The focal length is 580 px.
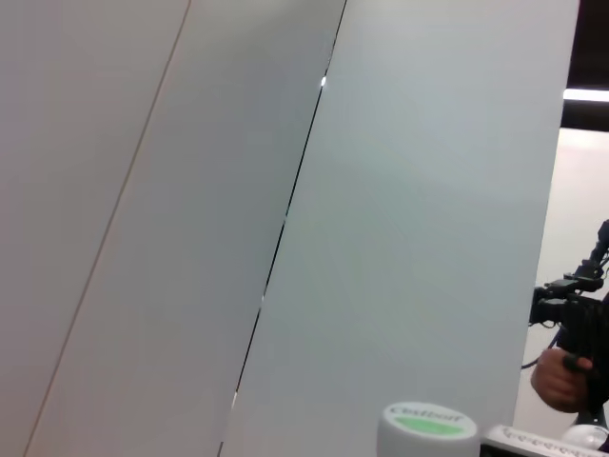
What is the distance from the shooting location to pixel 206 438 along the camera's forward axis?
825mm

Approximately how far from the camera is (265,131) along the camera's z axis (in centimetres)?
82.4

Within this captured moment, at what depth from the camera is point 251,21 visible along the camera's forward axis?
741 millimetres

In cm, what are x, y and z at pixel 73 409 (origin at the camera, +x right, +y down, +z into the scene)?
(-21.3, 17.0, 55.6)

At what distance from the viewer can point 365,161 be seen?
940 millimetres

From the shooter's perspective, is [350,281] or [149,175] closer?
[149,175]

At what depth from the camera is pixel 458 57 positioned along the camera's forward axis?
0.953 metres

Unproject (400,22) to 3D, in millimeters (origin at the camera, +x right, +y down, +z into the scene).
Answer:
(174, -356, 994)

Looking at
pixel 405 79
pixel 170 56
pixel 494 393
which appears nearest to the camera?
pixel 170 56

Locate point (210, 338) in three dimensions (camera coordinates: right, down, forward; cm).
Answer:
(-11.7, 14.5, 78.2)

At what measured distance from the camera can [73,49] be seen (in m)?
0.479

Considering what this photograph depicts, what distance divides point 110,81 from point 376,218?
497 millimetres

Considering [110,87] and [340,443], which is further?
[340,443]

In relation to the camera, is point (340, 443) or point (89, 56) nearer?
point (89, 56)

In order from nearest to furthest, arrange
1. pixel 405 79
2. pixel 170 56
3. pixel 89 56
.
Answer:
pixel 89 56 < pixel 170 56 < pixel 405 79

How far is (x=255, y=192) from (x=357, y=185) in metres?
0.187

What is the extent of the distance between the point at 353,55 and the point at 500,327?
19.98 inches

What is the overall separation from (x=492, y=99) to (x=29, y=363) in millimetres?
755

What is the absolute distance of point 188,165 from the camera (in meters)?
0.662

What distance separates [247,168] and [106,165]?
0.282 metres

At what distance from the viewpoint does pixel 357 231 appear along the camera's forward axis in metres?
0.912

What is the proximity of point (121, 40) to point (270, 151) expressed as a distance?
1.152 feet

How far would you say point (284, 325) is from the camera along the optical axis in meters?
0.897
